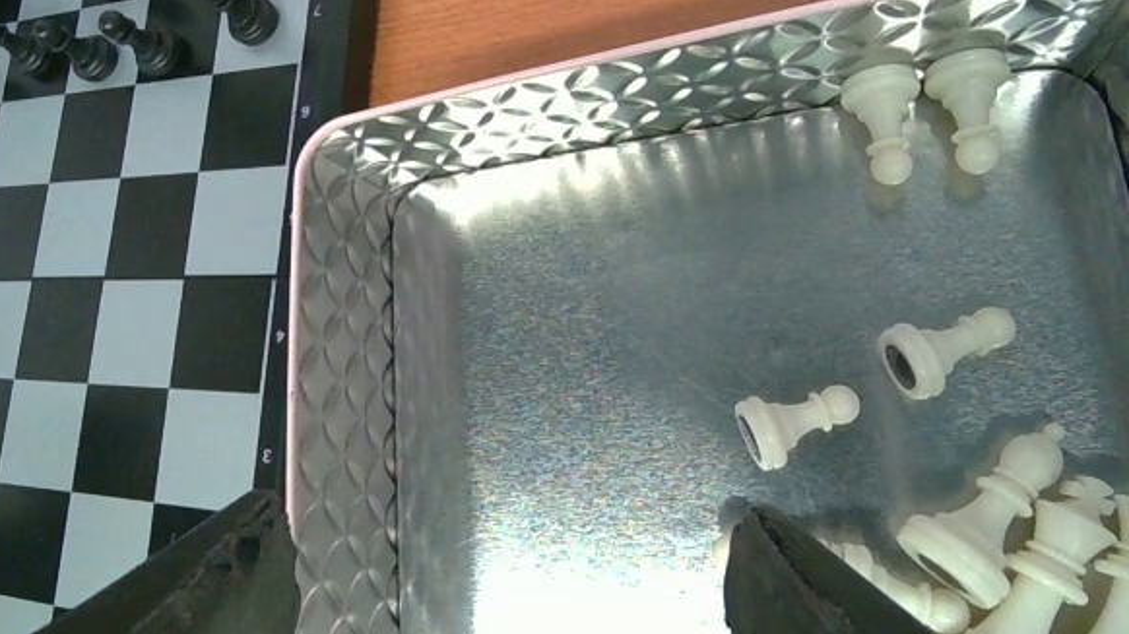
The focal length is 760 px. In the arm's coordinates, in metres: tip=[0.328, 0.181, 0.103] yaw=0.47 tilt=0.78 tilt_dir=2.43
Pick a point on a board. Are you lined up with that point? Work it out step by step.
Board: pixel (88, 249)
Going straight down, the gripper lands at: (655, 494)
Gap right in the picture ≈ -0.171 m
Gap up in the picture ≈ 0.072 m
Picture right, in the arm's axes = (cos(yaw), sin(yaw)) = (cos(0.47), sin(0.47)) = (0.892, 0.453)
Picture up, in the arm's axes = (-sin(yaw), cos(yaw)) = (-0.453, 0.892)
Move = gap right × picture right + gap up × picture up = -0.171 × (0.892, 0.453) + 0.072 × (-0.453, 0.892) = (-0.185, -0.013) m
New position = tip + move = (0.328, 0.181) + (-0.185, -0.013) = (0.143, 0.168) m
Length of the move = √((-0.185)² + (-0.013)²) = 0.185 m
Lined up (within 0.02 m)? 0.185 ≥ 0.02, so no
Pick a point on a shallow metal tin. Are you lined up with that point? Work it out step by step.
Shallow metal tin: pixel (532, 330)
Going straight down, the gripper lands at: (655, 494)
Gap right in the picture ≈ -0.029 m
Gap up in the picture ≈ 0.040 m
Picture right, in the arm's axes = (cos(yaw), sin(yaw)) = (cos(0.47), sin(0.47)) = (0.892, 0.453)
Picture up, in the arm's axes = (-sin(yaw), cos(yaw)) = (-0.453, 0.892)
Move = gap right × picture right + gap up × picture up = -0.029 × (0.892, 0.453) + 0.040 × (-0.453, 0.892) = (-0.044, 0.023) m
New position = tip + move = (0.328, 0.181) + (-0.044, 0.023) = (0.284, 0.204) m
Length of the move = √((-0.044)² + 0.023²) = 0.050 m
Lined up (within 0.02 m)? 0.050 ≥ 0.02, so no
